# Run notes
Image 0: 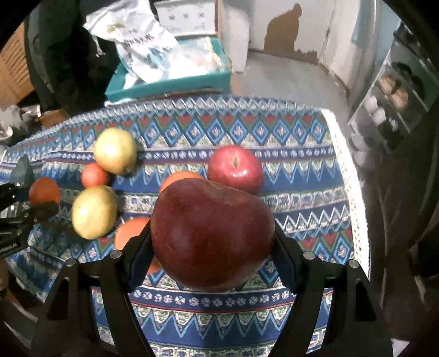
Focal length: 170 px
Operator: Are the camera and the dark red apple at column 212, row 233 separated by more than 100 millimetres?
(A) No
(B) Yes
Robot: (A) No
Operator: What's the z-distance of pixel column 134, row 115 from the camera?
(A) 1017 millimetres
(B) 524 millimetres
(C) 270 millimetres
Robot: (C) 270 millimetres
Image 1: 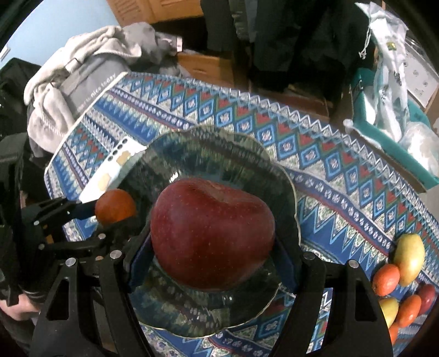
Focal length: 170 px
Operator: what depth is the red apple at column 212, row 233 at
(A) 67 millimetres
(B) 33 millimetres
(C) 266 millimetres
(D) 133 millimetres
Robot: (A) 67 millimetres
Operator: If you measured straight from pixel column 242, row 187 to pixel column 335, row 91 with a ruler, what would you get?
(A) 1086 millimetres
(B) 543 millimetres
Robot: (B) 543 millimetres
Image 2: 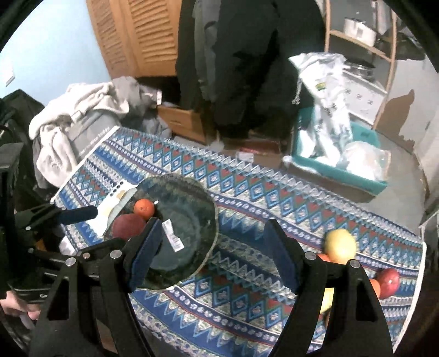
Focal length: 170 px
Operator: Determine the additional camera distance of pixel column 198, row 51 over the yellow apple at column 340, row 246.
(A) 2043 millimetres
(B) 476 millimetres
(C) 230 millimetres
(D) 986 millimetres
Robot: (C) 230 millimetres
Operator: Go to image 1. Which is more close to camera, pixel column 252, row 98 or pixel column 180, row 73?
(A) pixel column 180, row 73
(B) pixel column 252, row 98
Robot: (B) pixel column 252, row 98
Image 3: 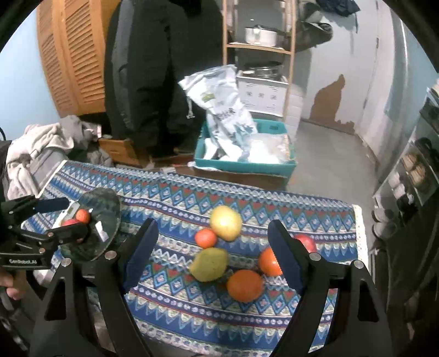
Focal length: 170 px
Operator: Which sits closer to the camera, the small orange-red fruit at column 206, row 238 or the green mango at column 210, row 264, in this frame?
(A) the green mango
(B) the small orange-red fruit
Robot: (A) the green mango
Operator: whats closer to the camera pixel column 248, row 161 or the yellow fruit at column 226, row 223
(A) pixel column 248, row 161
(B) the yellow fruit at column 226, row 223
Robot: (B) the yellow fruit at column 226, row 223
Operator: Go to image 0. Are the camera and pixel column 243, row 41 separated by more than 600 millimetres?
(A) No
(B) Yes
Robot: (B) Yes
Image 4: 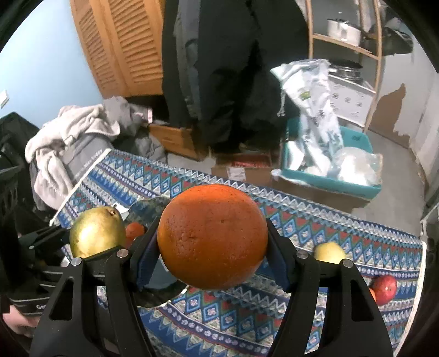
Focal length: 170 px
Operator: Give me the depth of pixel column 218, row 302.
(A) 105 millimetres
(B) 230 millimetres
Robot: (B) 230 millimetres
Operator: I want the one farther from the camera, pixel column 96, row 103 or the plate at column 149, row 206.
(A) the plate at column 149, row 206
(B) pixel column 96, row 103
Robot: (B) pixel column 96, row 103
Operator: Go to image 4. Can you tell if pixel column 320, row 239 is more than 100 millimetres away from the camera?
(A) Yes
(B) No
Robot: (A) Yes
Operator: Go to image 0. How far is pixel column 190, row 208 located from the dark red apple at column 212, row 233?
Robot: 15 millimetres
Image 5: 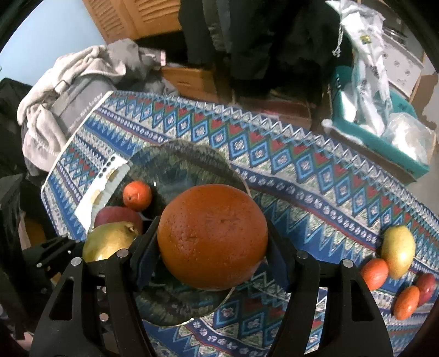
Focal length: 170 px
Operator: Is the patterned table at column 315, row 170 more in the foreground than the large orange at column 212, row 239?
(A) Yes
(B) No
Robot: (B) No
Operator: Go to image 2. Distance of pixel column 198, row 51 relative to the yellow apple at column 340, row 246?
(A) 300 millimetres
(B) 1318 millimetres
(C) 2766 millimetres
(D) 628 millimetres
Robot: (D) 628 millimetres
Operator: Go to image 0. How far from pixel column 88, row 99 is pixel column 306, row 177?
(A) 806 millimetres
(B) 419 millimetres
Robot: (A) 806 millimetres
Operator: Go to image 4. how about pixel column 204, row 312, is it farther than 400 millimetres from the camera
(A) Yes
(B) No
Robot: (B) No
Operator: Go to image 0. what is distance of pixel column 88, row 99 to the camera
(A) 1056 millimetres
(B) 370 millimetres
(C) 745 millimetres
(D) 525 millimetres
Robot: (D) 525 millimetres
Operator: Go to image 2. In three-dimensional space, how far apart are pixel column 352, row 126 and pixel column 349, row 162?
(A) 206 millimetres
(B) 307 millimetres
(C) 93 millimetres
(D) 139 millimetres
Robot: (A) 206 millimetres
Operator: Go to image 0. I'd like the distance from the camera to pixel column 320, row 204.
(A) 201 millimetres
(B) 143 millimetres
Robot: (A) 201 millimetres
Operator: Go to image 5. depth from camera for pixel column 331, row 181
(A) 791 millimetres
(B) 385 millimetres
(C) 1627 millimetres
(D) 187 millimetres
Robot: (D) 187 millimetres
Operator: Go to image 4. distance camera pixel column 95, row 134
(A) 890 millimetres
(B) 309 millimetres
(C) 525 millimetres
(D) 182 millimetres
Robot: (C) 525 millimetres
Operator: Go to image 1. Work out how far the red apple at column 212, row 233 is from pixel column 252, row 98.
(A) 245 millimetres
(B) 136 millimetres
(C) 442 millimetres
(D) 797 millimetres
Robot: (A) 245 millimetres
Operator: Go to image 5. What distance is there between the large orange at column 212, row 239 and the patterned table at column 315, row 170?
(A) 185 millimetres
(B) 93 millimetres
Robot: (A) 185 millimetres
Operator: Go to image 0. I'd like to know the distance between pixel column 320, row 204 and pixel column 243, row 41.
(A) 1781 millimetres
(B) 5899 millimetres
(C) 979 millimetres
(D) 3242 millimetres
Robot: (C) 979 millimetres
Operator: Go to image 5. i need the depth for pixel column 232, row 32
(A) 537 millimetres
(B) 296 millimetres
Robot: (B) 296 millimetres
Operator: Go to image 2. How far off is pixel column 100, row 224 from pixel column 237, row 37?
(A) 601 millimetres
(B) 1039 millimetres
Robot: (A) 601 millimetres
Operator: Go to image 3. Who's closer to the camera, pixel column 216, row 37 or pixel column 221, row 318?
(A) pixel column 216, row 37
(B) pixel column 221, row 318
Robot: (B) pixel column 221, row 318
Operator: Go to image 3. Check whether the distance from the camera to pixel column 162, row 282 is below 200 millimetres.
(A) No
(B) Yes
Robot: (A) No
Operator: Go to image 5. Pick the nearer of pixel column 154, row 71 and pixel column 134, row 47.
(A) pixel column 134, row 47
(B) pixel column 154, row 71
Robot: (A) pixel column 134, row 47
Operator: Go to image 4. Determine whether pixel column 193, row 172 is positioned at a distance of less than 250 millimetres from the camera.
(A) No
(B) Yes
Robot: (A) No
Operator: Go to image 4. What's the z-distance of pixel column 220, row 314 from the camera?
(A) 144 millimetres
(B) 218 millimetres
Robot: (B) 218 millimetres
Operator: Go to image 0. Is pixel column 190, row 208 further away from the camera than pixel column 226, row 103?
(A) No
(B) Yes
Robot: (A) No
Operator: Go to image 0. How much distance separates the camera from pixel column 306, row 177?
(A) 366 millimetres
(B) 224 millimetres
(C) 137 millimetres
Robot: (B) 224 millimetres
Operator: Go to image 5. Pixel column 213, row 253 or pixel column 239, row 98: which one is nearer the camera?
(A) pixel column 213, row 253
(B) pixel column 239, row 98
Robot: (A) pixel column 213, row 253
